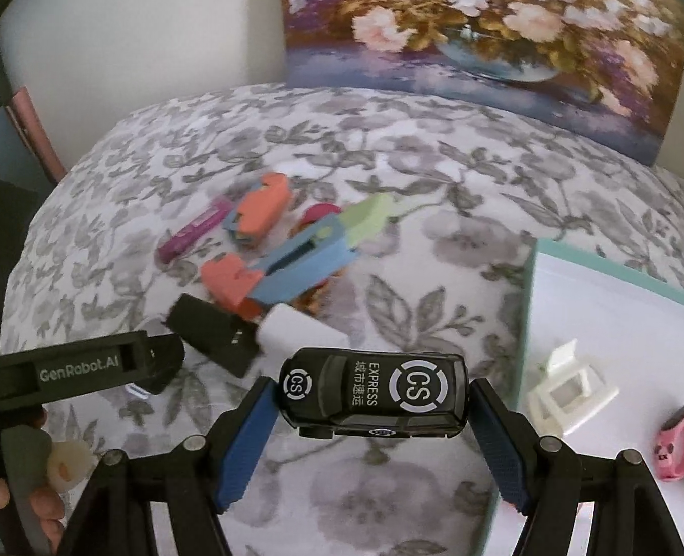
**quick q: the spot at (277, 388) under 6 centimeters from the cam?
A. Yes B. No**
B

**Less than 6 centimeters between the lens and the spot at (518, 394)?
A. No B. Yes**
A

**dist the spot at (198, 69) to the spot at (518, 394)?
A. 34 centimeters B. 73 centimeters**
B

